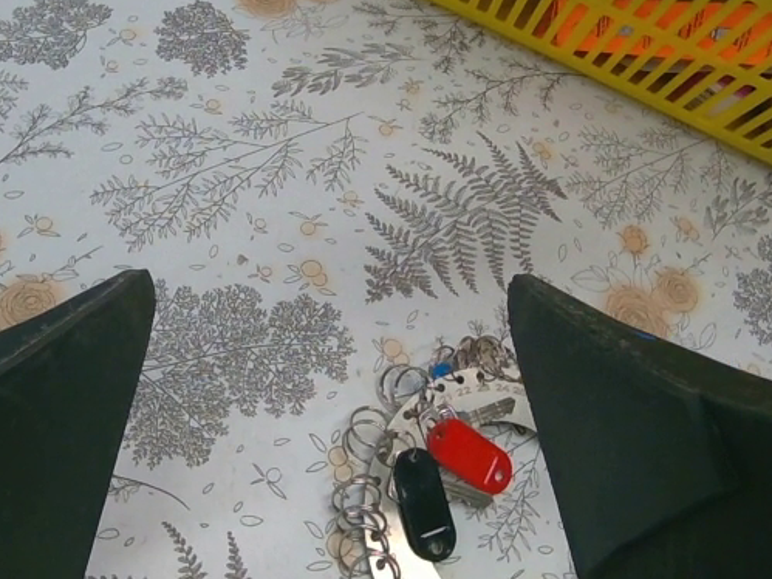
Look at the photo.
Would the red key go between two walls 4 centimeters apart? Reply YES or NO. YES
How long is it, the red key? 4.8 centimeters
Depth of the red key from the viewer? 28.8 centimeters
